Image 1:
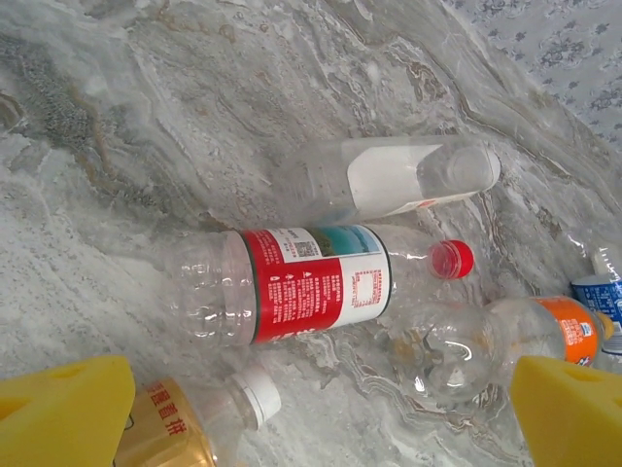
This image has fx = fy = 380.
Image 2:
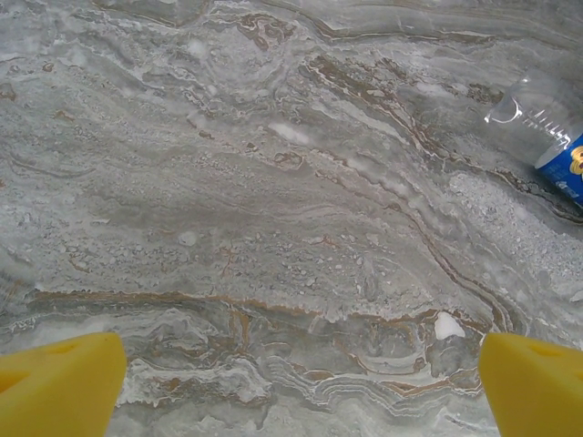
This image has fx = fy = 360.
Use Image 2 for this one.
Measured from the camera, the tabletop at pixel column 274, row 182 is 26 cm away.
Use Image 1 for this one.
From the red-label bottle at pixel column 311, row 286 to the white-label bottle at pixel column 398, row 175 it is 11 cm.
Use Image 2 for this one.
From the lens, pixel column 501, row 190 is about 30 cm away.
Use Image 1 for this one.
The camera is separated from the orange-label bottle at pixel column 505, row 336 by 29 cm.
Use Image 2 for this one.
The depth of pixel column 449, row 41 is 38 cm.
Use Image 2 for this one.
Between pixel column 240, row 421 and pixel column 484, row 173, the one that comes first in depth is pixel column 240, row 421.
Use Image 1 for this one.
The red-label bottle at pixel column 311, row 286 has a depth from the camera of 21 cm.
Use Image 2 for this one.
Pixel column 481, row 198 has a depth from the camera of 29 cm.
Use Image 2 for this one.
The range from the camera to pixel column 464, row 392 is 22 cm.
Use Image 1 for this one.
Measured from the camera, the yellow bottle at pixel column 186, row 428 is 17 cm away.
